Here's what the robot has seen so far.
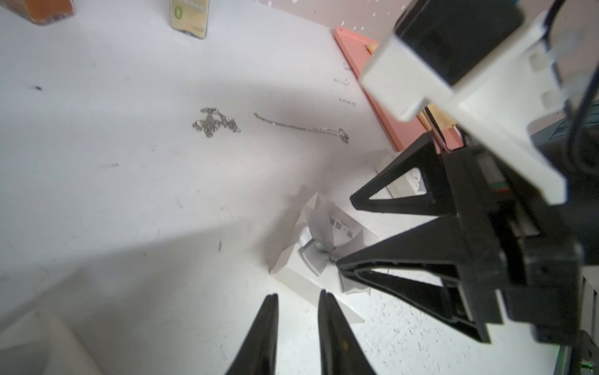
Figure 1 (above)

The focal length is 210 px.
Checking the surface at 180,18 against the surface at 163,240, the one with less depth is the surface at 163,240.
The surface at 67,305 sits 12.5 cm from the camera.
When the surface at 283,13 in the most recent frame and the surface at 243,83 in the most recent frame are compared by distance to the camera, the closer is the surface at 243,83 in the most recent frame.
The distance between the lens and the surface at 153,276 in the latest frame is 14.9 cm.
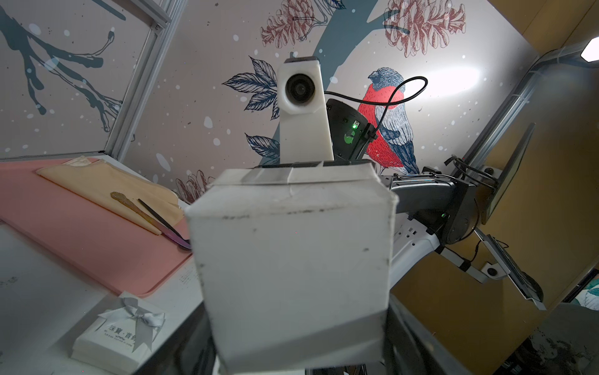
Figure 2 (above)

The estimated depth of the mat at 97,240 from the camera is 38.6 cm.
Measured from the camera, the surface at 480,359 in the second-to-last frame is 24.5 cm away.
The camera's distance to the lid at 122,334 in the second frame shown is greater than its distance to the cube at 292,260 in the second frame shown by 19.3 cm.
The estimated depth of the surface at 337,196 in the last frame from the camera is 7.1 cm.
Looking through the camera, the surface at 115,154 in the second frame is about 69.7 cm away.
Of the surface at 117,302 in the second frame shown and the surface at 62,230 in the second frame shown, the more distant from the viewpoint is the surface at 62,230 in the second frame shown.
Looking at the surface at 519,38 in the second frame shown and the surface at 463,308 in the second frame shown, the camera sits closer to the surface at 519,38 in the second frame shown.
